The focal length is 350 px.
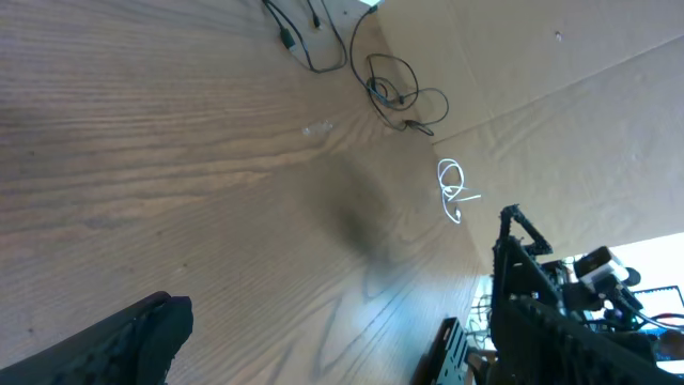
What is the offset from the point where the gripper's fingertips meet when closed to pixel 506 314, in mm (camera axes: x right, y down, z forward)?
(43, -1, -4)

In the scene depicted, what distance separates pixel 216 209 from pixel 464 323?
610mm

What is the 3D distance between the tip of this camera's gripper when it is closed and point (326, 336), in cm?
34.8

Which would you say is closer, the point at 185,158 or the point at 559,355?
the point at 559,355

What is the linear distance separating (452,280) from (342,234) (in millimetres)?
378

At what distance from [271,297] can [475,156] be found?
723 mm

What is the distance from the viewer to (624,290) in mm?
347

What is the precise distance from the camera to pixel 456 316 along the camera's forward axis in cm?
72.5

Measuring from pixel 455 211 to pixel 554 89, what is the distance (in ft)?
1.219

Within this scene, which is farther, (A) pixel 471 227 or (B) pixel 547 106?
(A) pixel 471 227

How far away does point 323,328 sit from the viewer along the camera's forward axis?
0.416 meters

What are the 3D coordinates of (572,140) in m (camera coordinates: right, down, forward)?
(0.534, -0.123, 0.809)

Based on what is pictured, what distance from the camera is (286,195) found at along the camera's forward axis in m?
0.441

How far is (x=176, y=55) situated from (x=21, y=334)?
0.941ft

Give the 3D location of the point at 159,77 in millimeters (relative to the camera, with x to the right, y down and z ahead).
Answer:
(-187, -116, 348)

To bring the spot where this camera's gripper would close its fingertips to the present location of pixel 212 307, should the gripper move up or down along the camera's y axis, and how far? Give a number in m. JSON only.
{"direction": "down", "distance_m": 0.071}

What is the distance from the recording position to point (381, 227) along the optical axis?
598 mm

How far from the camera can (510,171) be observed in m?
0.891

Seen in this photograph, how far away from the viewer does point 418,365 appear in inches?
21.66

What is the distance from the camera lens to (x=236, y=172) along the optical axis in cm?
38.7

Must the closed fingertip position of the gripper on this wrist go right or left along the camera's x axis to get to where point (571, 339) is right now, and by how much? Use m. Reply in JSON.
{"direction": "right", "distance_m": 0.044}

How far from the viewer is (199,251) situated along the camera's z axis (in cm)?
32.2

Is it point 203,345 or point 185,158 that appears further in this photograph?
point 185,158

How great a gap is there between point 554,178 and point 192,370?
0.874 m

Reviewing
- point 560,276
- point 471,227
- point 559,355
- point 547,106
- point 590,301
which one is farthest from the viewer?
point 471,227

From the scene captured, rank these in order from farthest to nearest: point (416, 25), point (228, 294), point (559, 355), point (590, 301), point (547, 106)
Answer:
point (416, 25) → point (547, 106) → point (590, 301) → point (228, 294) → point (559, 355)

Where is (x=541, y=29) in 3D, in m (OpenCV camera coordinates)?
(0.441, -0.368, 0.773)
